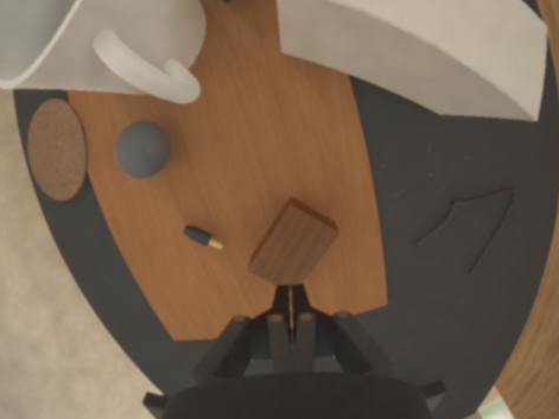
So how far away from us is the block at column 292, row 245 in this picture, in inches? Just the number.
6.8

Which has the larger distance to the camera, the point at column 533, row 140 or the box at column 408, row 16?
point at column 533, row 140

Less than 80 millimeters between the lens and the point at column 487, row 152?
No.

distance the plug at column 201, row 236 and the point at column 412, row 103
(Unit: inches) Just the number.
7.3

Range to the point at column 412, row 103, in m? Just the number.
0.157

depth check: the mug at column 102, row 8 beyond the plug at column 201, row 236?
No.

